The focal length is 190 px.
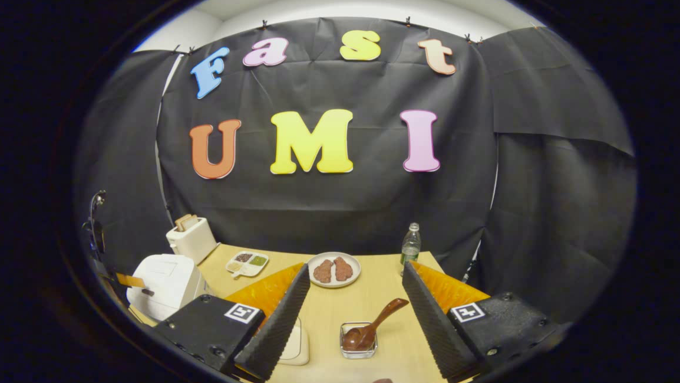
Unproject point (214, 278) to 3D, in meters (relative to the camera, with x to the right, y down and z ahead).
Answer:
(-0.487, 0.371, 0.524)

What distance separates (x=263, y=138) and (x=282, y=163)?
0.16 meters

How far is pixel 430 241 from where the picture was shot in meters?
0.84

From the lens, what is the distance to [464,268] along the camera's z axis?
0.87 meters

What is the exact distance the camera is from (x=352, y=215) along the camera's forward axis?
0.82m

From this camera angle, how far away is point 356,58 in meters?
0.71

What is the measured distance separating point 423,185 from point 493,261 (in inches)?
25.06

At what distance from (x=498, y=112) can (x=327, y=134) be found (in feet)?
3.08

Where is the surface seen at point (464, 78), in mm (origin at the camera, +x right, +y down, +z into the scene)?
(666, -710, 684)

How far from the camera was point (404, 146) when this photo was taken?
769mm

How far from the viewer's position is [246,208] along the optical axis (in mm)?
812

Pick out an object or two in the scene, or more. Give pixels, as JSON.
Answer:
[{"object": "chopstick holder", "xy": [359, 340]}]

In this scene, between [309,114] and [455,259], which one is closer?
[309,114]

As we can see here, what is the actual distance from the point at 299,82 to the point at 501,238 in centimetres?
132.3

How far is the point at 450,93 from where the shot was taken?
2.328ft

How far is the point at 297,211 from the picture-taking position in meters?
0.81

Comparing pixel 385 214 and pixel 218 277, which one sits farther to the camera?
pixel 385 214

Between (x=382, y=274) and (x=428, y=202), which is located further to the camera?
(x=428, y=202)
